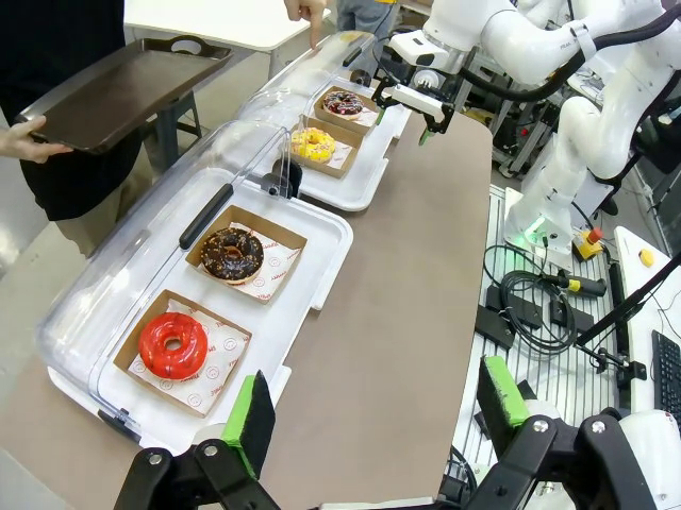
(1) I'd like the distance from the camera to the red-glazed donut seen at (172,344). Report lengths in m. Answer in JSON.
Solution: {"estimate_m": 0.466}
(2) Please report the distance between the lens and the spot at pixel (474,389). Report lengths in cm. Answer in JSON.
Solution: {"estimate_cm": 70.1}
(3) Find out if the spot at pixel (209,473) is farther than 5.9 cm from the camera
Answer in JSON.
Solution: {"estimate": true}
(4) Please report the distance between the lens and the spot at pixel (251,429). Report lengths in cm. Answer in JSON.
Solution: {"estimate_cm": 11.0}
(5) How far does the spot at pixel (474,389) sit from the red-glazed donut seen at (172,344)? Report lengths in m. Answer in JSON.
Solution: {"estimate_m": 0.556}
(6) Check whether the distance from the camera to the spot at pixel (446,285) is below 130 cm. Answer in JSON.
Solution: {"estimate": true}
